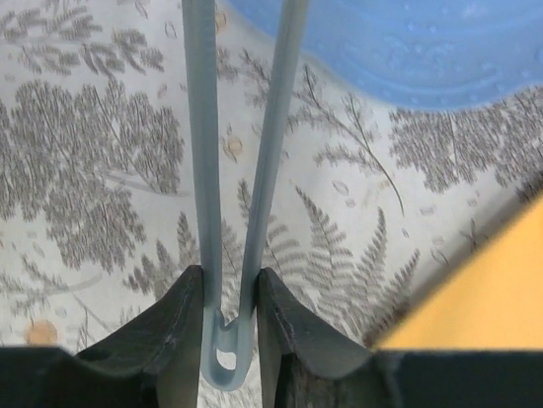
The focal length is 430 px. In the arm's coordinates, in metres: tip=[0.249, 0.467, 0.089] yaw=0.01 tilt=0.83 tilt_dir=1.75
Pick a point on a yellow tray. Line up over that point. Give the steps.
Yellow tray: pixel (517, 301)
Where the gripper would land: (259, 250)
Error right in the image ≈ 0.127 m
Error up in the image ≈ -0.023 m
Image right, in the arm's axes = (cos(yaw), sin(yaw)) = (cos(0.01), sin(0.01)) = (1.000, 0.010)
Image up, in the arm's axes = (-sin(yaw), cos(yaw)) = (-0.010, 1.000)
Move = error right × image right + error up × image up = 0.127 × (1.000, 0.010) + (-0.023) × (-0.010, 1.000) = (0.127, -0.022) m
New position = tip + move = (0.249, 0.467) + (0.127, -0.022) = (0.376, 0.445) m
Distance to move = √(0.127² + (-0.022)²) = 0.129 m
Lined up before the move (within 0.02 m)? 0.129 ≥ 0.02, so no
